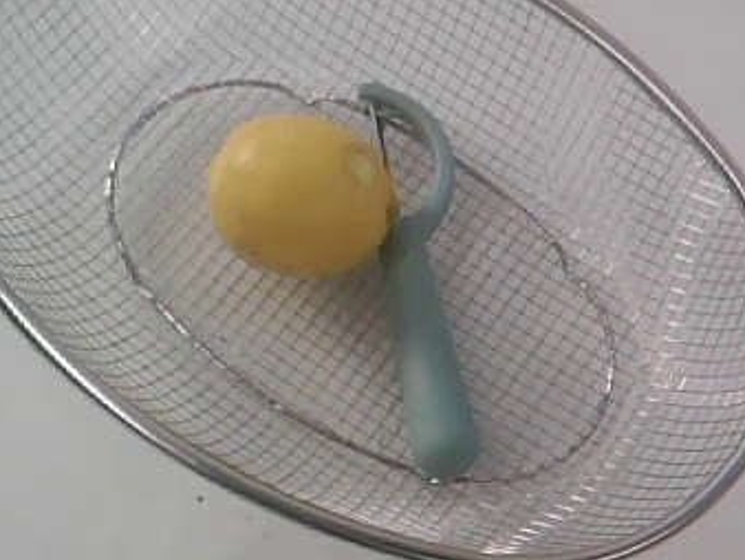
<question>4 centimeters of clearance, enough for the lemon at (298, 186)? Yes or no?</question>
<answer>No.</answer>
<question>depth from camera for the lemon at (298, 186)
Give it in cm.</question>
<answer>36.0</answer>
